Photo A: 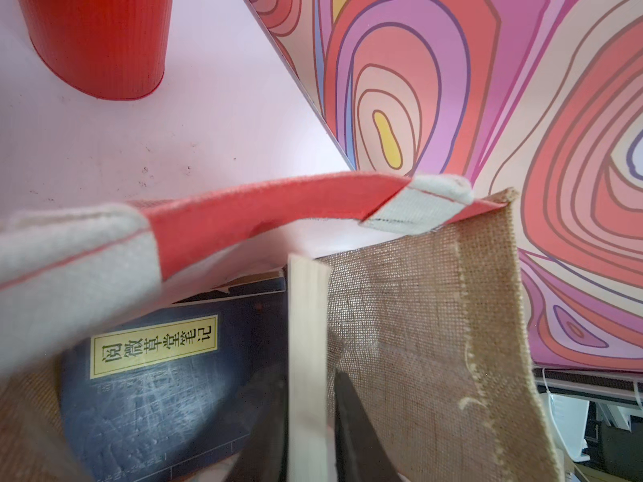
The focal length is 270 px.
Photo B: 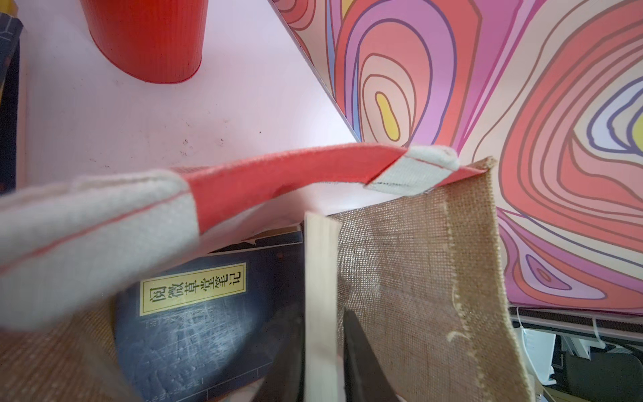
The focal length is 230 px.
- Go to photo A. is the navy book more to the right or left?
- Left.
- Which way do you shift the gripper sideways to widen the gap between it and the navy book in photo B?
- Right.
